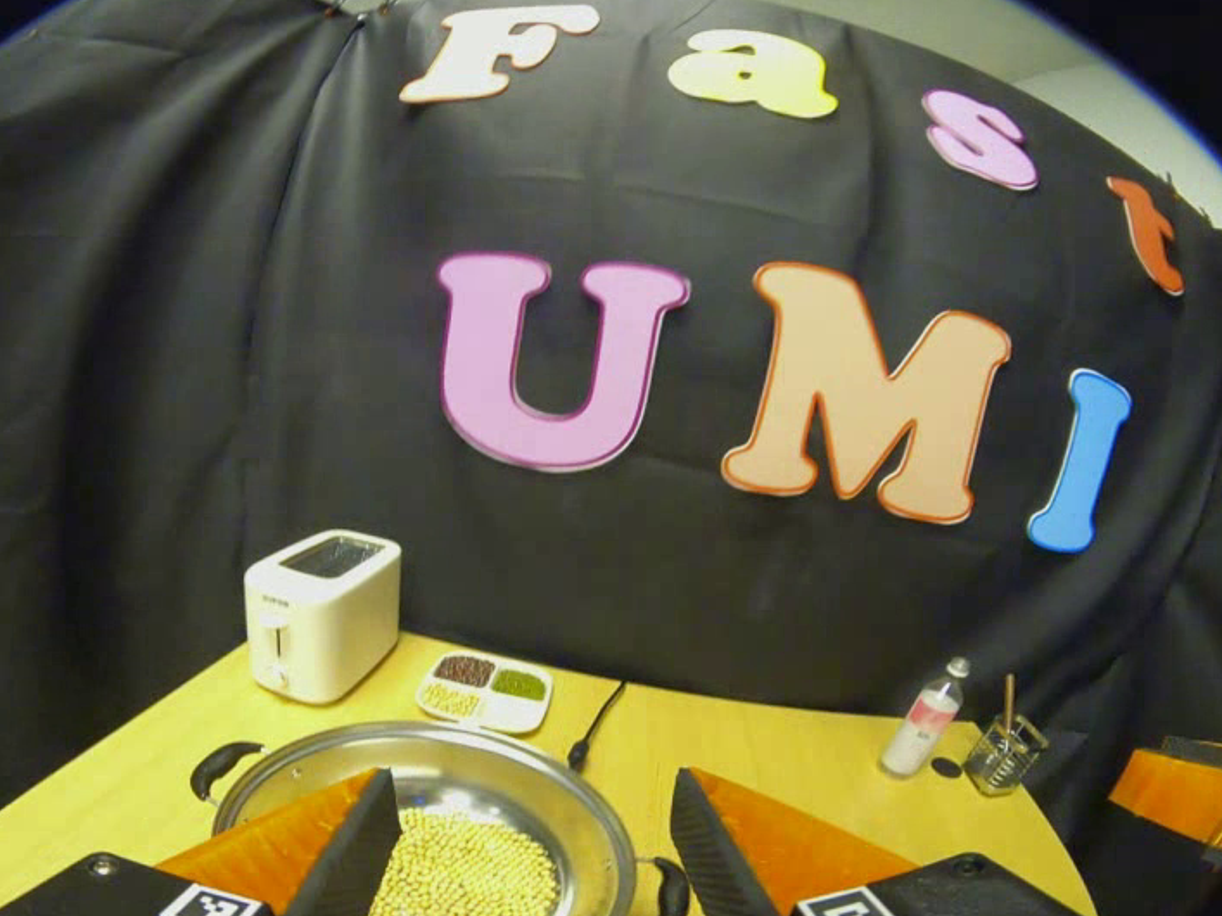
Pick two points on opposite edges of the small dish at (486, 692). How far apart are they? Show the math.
Physical size ≈ 15.4 cm
Opposite edges: (423, 679), (550, 705)
Size in the image = √((550 − 423)² + (705 − 679)²) = 130 px
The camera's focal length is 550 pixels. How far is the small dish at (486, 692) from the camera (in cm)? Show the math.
Distance from the camera = focal length × physical size / size in the image = 550 × 15.4 / 130 = 65.2 cm
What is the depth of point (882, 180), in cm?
42.3
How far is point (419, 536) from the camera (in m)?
0.716
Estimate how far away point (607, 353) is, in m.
0.584
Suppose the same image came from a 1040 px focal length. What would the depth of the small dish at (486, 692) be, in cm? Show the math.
Distance from the camera = focal length × physical size / size in the image = 1040 × 15.4 / 130 = 123.2 cm
